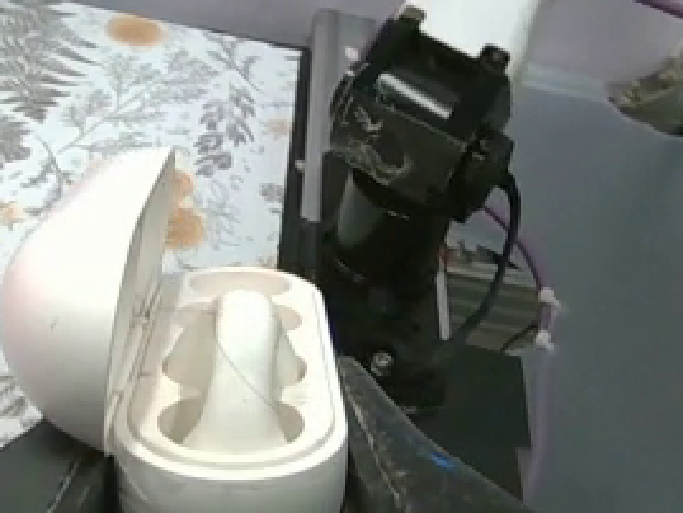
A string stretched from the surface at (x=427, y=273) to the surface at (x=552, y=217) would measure 15.2 centimetres.
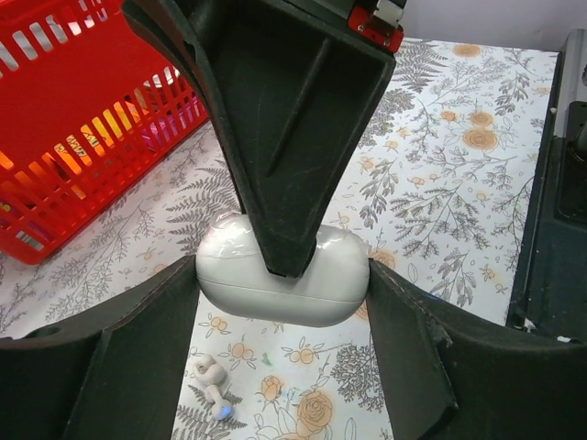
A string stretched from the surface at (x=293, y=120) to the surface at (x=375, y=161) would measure 33.9 centimetres.
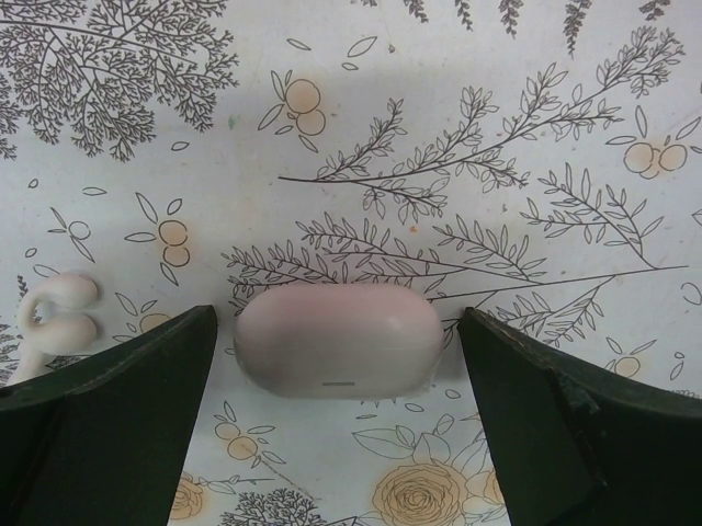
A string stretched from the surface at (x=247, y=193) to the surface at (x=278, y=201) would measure 1.0 centimetres.
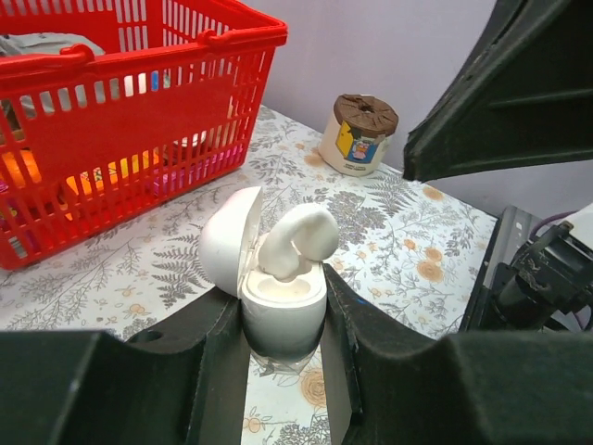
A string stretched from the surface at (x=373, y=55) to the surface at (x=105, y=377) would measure 77.0 centimetres.
